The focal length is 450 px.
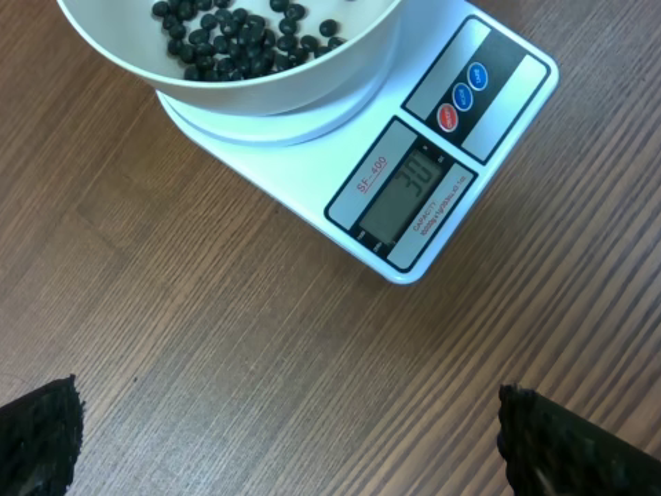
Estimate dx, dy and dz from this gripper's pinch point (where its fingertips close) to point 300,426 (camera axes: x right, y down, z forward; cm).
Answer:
(-0.9, 6.4, 14.9)

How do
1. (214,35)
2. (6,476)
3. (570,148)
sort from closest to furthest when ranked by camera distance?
(6,476) < (214,35) < (570,148)

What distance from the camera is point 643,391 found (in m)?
0.240

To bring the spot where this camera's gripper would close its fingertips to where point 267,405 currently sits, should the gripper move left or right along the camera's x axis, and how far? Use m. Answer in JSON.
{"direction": "left", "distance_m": 0.028}

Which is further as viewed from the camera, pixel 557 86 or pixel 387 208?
pixel 557 86

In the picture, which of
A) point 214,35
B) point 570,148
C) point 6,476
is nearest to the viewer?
point 6,476

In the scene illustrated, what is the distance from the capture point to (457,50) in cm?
25.0

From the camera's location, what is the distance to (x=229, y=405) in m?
0.247

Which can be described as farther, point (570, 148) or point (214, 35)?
point (570, 148)

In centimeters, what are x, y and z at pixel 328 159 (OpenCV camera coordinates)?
(-0.2, -4.8, 24.2)

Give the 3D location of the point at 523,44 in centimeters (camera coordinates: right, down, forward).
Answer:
(10.6, -11.2, 25.2)

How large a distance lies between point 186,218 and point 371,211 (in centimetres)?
11.1

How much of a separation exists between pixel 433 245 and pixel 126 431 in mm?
201

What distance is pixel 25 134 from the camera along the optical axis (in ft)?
0.916

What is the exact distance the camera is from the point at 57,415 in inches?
3.23

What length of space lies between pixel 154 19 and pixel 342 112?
0.371 ft

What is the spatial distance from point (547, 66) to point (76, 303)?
0.995ft

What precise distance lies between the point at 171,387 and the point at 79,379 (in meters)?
0.057

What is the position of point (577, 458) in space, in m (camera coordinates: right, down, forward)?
(0.041, 0.035, 0.076)

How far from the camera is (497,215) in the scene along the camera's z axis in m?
0.257

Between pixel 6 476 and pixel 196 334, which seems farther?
pixel 196 334

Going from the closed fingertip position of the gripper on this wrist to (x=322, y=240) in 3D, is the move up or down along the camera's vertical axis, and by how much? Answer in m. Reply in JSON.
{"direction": "up", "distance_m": 0.038}

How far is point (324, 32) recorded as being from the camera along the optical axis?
9.19 inches

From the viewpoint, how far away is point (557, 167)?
10.24 inches

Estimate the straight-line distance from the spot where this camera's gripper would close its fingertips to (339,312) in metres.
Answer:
0.158

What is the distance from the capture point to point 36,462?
0.077 m

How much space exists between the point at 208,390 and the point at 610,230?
0.240 m
